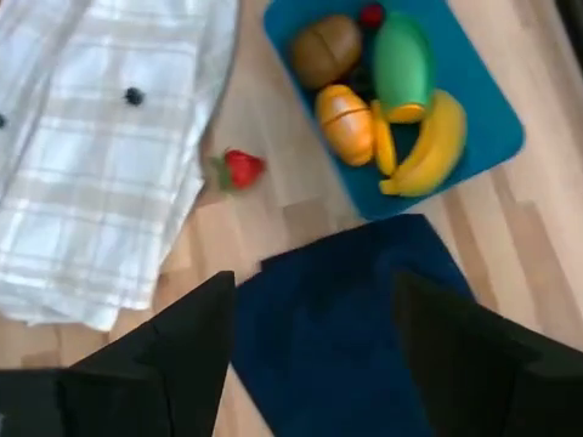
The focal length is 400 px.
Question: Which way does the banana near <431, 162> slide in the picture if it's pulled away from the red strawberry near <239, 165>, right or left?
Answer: right

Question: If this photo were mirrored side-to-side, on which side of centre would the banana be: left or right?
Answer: left

